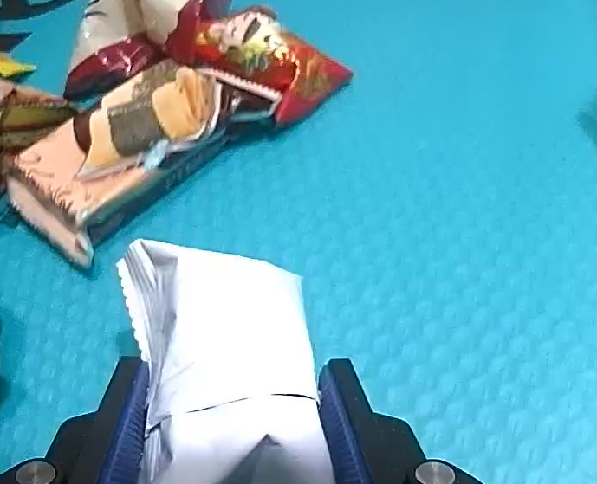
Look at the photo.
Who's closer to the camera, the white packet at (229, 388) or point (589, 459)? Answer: The white packet at (229, 388)
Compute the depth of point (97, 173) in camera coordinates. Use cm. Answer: 18.4 centimeters
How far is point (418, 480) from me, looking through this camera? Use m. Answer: 0.076 meters
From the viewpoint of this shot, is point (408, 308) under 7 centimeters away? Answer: No
